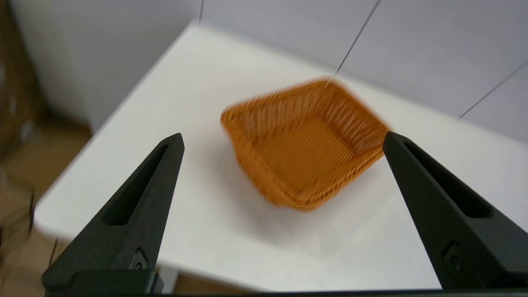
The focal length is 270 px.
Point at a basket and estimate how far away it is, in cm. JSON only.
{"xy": [305, 142], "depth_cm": 52.8}
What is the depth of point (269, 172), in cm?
36.2
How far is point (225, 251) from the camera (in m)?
0.360
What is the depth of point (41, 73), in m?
0.973
